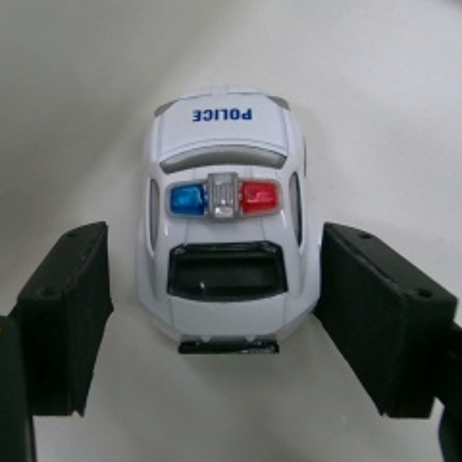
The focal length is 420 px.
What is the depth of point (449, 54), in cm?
11.9
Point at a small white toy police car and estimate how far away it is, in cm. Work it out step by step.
Pixel: (228, 266)
Endpoints: (228, 87), (228, 351)
Size in the image = 351 - 87 = 264 px
Actual size ≈ 5.7 cm
Depth = focal length × actual size / size in the image = 420 × 5.7 / 264 = 9.1 cm
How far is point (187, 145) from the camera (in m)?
0.087
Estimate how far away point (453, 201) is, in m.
0.112
